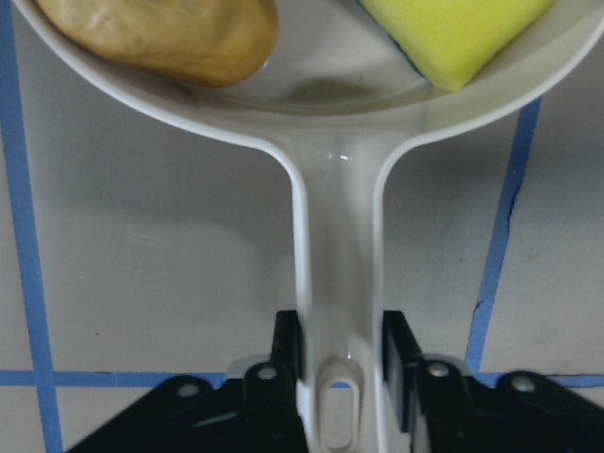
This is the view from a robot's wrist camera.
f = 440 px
- camera range to the point at (x=444, y=218): 23 centimetres
- the point at (x=478, y=23) depth from viewpoint: 16 centimetres
- the point at (x=352, y=226) depth value: 16 centimetres
- sensor-to-point at (x=260, y=318) distance: 23 centimetres
- point-to-point distance the point at (x=260, y=318)–the point at (x=463, y=333): 12 centimetres
- depth order the point at (x=296, y=338) vs the point at (x=463, y=333) - farther: The point at (x=463, y=333)
- camera-to-point at (x=65, y=32) distance: 14 centimetres
